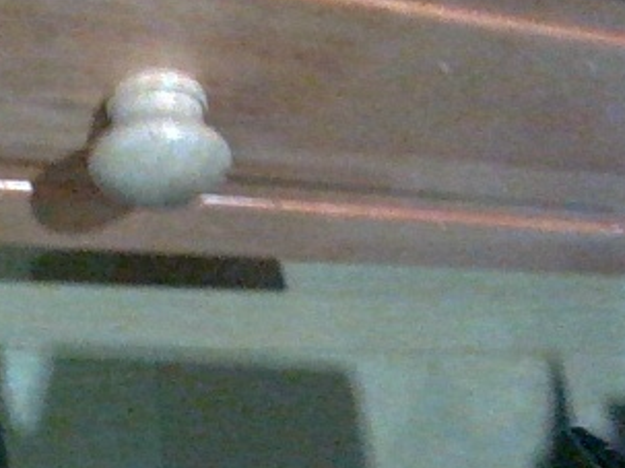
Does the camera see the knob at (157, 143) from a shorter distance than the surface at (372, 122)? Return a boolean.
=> True
